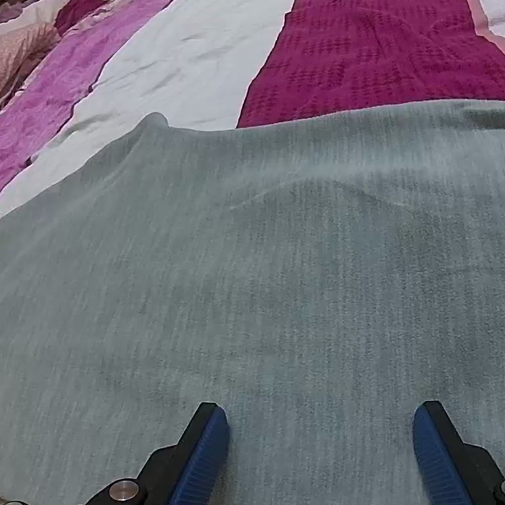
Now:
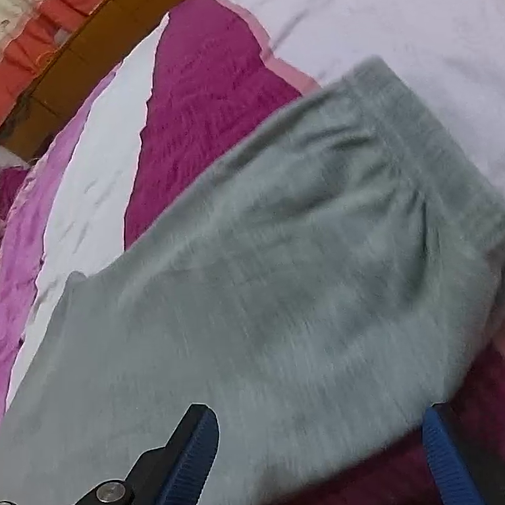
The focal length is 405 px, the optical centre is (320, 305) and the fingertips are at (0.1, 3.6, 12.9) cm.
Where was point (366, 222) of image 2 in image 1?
out of view
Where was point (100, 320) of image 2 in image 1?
[180, 191]
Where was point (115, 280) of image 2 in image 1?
[226, 154]
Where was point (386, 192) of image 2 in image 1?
out of view
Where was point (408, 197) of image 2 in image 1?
out of view
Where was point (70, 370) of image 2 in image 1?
[104, 229]
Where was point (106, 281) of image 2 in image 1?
[211, 148]
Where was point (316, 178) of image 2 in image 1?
out of view
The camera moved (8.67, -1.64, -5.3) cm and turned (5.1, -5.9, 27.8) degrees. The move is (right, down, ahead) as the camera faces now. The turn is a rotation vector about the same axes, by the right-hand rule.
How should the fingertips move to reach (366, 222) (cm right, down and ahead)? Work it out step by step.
Same point in image 1: out of view, so can't triangulate
Depth ≈ 14.9 cm
Right of the camera = (x − centre x) × depth ÷ focal length = (366 − 320) × 14.9 ÷ 405 = 1.7 cm
Down from the camera = (y − centre y) × depth ÷ focal length = (222 − 305) × 14.9 ÷ 405 = -3.1 cm
From the fingertips = (right, down, depth) − fingertips = (1.7, -3.1, 14.9) − (0.1, 3.6, 12.9) = (1.6, -6.7, 2.0) cm
Between the fingers? no
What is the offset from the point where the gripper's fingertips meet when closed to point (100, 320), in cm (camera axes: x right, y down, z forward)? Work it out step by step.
Same point in image 1: (180, 191)
Lens distortion: too large to triangulate
Depth ≈ 24.9 cm
Right of the camera ≈ -15.1 cm
Down from the camera ≈ 1.0 cm
From the fingertips = (right, down, depth) − fingertips = (-15.1, 1.0, 24.9) − (0.1, 3.6, 12.9) = (-15.2, -2.6, 12.0) cm
Between the fingers? no
